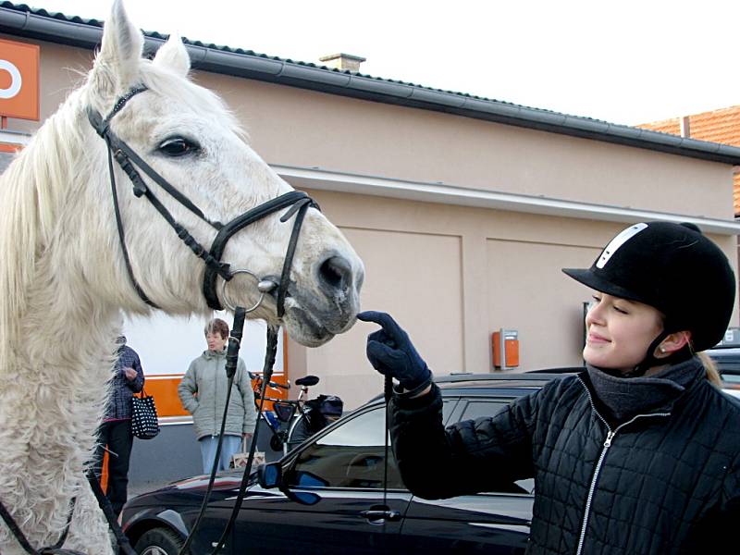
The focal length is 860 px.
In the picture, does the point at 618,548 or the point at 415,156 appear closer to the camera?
the point at 618,548

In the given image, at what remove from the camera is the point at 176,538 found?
5.91 m

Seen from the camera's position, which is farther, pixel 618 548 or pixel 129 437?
pixel 129 437

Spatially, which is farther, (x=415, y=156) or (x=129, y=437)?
(x=415, y=156)

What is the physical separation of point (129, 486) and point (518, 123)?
8242 mm

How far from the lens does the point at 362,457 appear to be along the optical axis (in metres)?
5.14

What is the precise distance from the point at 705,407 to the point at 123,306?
5.54ft

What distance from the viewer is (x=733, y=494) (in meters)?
2.01

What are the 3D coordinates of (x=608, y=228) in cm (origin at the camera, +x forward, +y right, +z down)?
(1573, 438, -89)

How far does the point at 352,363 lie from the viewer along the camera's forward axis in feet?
40.2

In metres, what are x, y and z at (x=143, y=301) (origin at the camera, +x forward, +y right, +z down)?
(2.58, -0.68, 0.07)

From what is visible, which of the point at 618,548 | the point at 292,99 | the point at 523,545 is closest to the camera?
the point at 618,548

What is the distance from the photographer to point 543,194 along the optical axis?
14445mm

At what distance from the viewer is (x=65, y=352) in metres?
2.55

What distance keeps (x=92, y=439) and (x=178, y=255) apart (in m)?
0.67

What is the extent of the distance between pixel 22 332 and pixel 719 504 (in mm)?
1961

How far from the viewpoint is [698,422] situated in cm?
215

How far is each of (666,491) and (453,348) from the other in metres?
11.5

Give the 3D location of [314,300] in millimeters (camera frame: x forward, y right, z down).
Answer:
(2330, -150, 62)

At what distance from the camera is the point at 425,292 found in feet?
43.3

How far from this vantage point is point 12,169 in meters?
2.76

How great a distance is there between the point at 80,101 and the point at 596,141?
13610 millimetres

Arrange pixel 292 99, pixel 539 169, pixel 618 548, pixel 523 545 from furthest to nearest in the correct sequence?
pixel 539 169 → pixel 292 99 → pixel 523 545 → pixel 618 548
